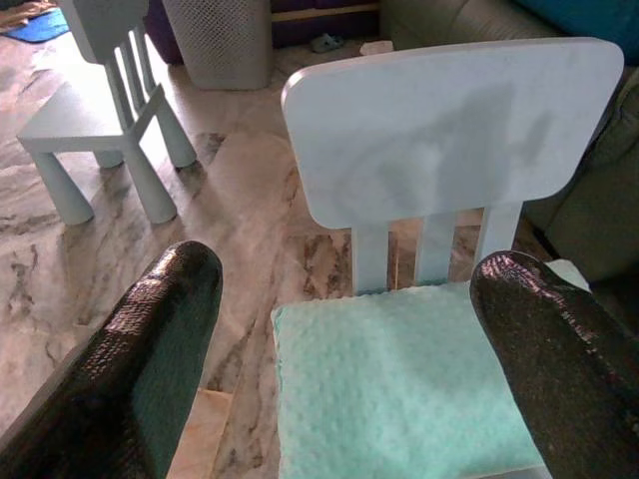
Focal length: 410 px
Which is further off, the surface at (570, 175) or the surface at (120, 34)?
the surface at (120, 34)
How far away from the viewer does the surface at (383, 462) sit, in cm? Round it. Don't use digits.
forty-three centimetres
I'm trying to figure out if the surface at (159, 259) or the surface at (498, 25) is closer to the camera. Which?
the surface at (159, 259)
How far off is the surface at (428, 294) from whoever took this picture, in cm? Round it. Don't use digits.
fifty-four centimetres
distance camera the surface at (571, 222)
(Unit: cm) Round it. Don't use digits.
ninety centimetres
Any idea how far the surface at (498, 25) is from the surface at (120, 34), in cm? Round it. Don't use digits.
eighty-six centimetres
